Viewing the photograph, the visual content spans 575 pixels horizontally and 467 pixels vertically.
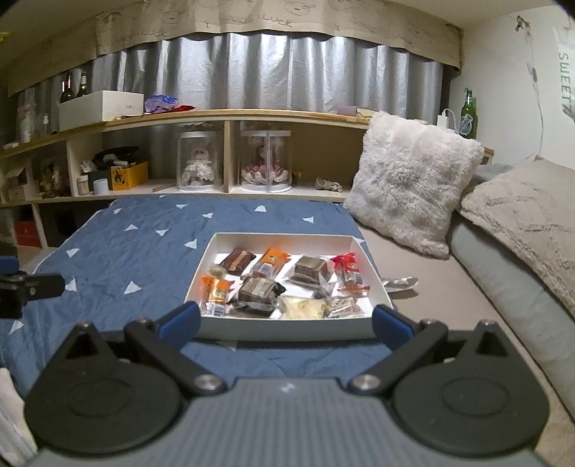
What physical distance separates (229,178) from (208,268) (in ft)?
1.51

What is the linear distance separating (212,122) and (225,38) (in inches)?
18.63

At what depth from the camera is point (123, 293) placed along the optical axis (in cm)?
43.4

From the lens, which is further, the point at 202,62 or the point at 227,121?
the point at 202,62

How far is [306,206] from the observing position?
83.7 cm

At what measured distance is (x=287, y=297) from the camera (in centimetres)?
43.6

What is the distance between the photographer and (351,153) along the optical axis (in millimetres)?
1087

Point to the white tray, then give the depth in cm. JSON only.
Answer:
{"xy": [288, 329], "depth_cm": 36.6}

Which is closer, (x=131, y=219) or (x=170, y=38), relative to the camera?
(x=131, y=219)

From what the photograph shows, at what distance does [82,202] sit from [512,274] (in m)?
1.46

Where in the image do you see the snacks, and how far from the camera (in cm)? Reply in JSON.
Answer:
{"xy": [260, 290], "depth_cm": 43.2}

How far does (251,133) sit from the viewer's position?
0.84m

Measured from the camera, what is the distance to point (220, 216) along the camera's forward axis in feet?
2.47

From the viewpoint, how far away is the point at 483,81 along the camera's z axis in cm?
77.7

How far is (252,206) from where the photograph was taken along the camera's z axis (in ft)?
2.72

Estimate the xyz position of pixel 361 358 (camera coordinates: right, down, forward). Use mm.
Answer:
(105, 162, 345)

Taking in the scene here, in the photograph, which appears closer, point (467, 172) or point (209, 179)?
point (467, 172)

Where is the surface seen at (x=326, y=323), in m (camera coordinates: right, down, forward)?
(0.056, 0.112, 0.365)

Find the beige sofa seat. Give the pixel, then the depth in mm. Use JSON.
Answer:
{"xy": [449, 287], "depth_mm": 546}

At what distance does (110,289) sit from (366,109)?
91.6 centimetres
